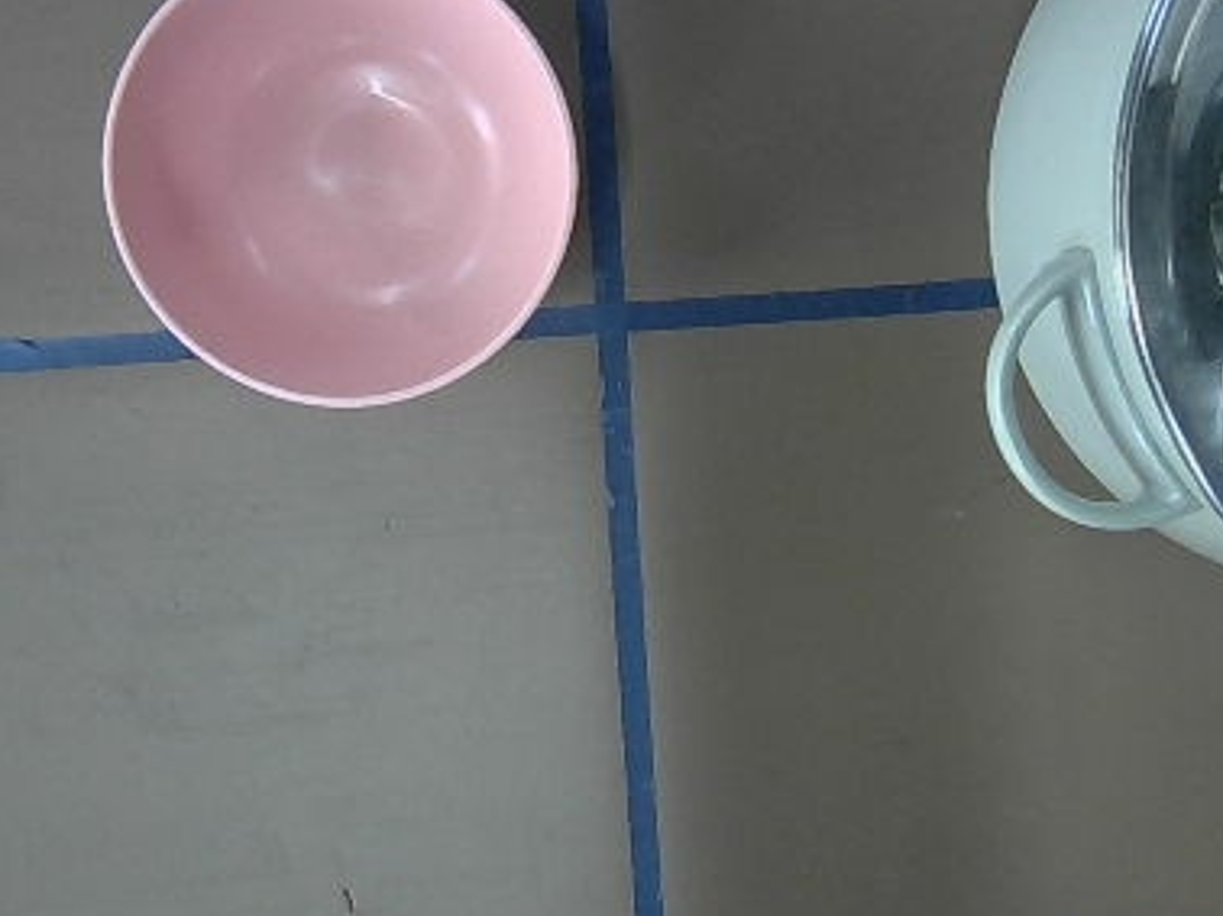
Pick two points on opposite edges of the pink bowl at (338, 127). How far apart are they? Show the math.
Actual span ≈ 13.3 cm
Edges: (105, 169), (574, 169)
Span in the image = 574 - 105 = 469 px
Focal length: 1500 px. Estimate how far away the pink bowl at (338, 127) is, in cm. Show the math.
Distance = focal length * actual span / span in the image = 1500 * 13.3 / 469 = 42.5 cm
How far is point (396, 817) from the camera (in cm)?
51.1
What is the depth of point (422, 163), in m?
0.471
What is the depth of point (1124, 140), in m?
0.363
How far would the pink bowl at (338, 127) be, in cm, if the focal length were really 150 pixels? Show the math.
Distance = focal length * actual span / span in the image = 150 * 13.3 / 469 = 4.3 cm
